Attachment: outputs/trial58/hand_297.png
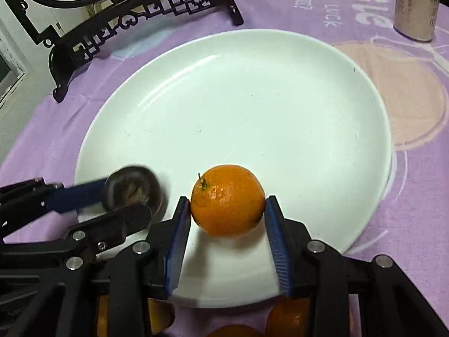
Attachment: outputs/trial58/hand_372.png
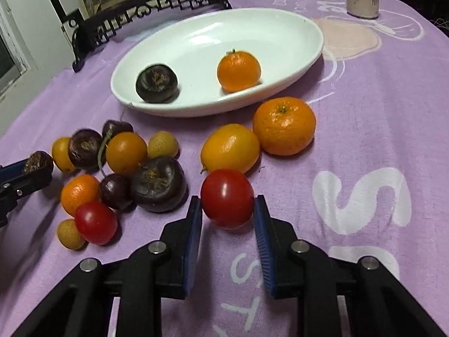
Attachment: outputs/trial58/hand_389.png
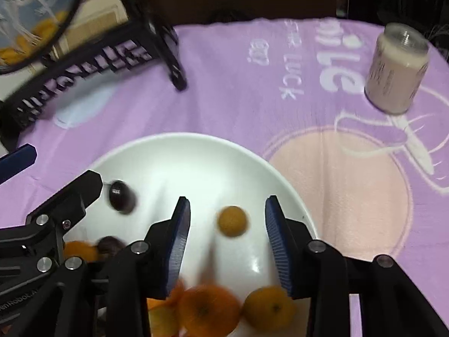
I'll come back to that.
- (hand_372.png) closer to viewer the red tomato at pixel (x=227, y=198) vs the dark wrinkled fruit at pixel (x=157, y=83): The red tomato.
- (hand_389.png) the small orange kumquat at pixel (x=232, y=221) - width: 2.6 cm.
